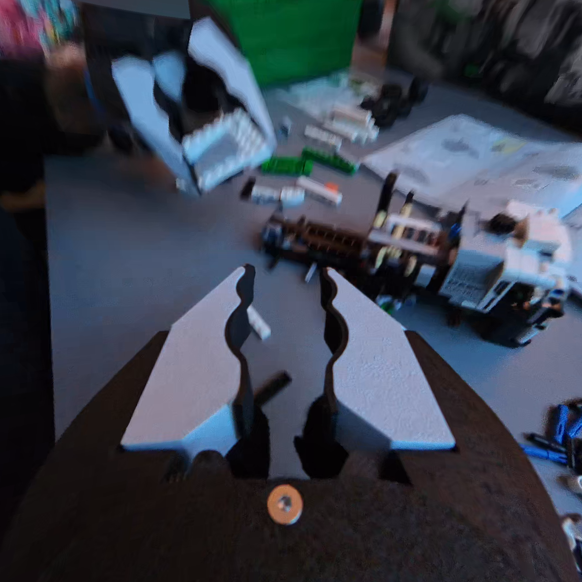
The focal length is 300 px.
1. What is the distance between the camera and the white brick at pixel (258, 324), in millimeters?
219
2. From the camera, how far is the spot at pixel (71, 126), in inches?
13.3
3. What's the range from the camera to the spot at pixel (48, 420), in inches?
7.9
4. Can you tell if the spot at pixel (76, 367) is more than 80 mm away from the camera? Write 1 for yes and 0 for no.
1
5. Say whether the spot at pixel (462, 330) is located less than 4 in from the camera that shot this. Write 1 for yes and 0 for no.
0
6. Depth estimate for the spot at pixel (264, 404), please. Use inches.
7.4
